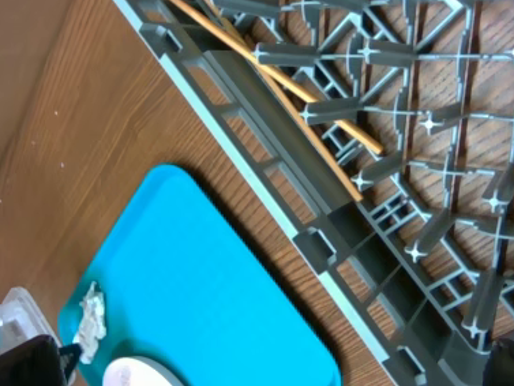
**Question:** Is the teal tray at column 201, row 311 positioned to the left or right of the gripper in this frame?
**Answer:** The side of the gripper that the teal tray at column 201, row 311 is on is the left.

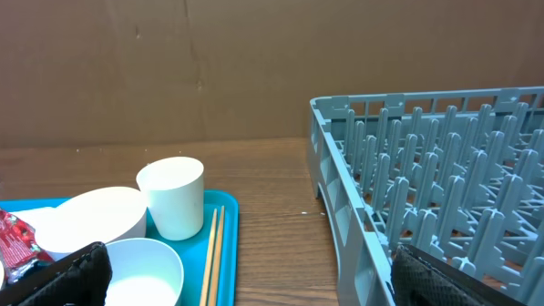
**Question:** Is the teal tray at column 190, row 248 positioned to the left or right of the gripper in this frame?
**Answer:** The side of the gripper that the teal tray at column 190, row 248 is on is the left.

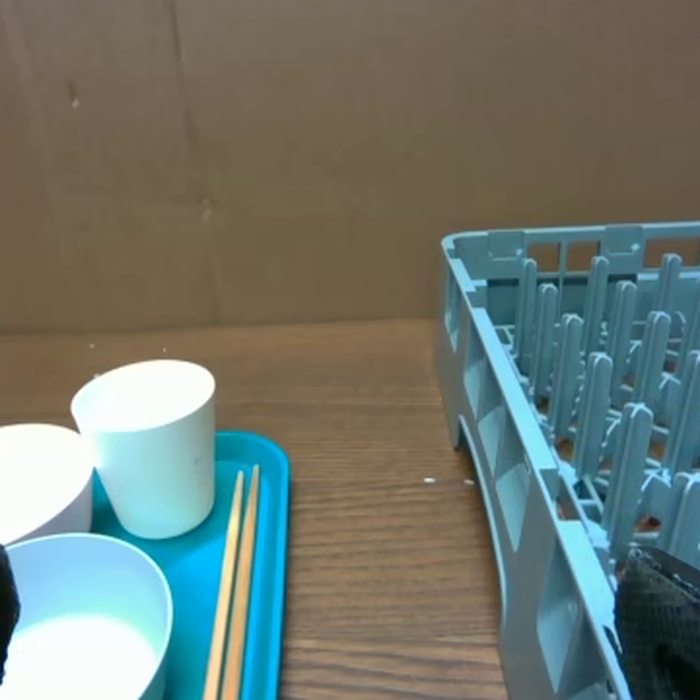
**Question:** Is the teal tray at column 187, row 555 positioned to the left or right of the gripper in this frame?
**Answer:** The side of the gripper that the teal tray at column 187, row 555 is on is the left.

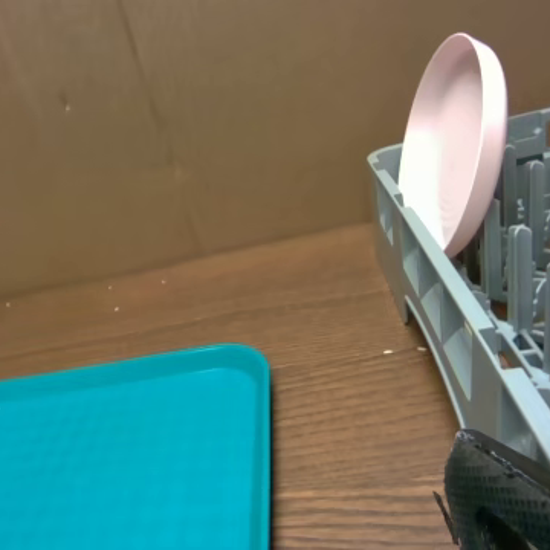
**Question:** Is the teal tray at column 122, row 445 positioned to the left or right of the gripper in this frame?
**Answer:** The side of the gripper that the teal tray at column 122, row 445 is on is the left.

